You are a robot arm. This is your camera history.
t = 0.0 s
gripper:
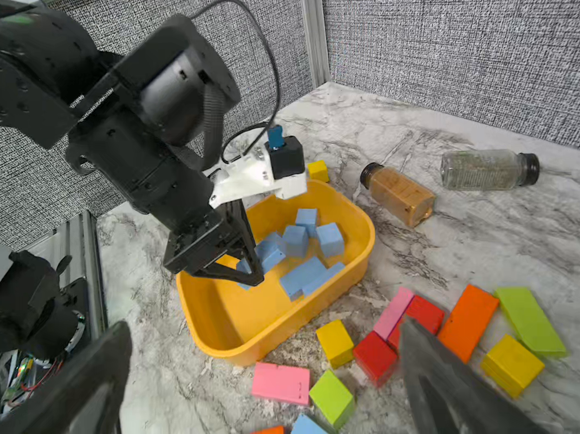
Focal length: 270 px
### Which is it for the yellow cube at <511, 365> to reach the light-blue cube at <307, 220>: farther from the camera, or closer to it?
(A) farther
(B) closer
A

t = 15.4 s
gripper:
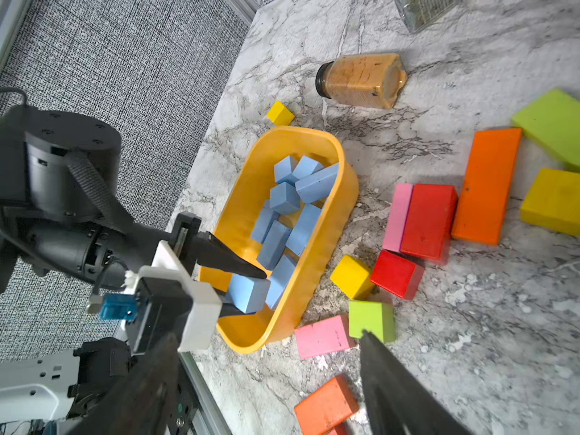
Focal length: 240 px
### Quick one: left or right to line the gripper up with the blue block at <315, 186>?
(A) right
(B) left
A

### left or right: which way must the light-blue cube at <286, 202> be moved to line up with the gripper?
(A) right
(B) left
B

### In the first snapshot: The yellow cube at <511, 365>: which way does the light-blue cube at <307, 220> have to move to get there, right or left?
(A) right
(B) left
A

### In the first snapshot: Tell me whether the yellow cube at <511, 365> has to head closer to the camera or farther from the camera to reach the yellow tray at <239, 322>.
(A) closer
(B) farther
B

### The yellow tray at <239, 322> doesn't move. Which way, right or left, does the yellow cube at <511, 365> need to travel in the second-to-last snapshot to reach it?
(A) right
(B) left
B

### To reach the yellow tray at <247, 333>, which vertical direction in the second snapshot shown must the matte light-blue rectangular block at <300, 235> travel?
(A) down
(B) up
A

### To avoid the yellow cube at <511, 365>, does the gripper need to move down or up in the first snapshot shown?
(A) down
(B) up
B

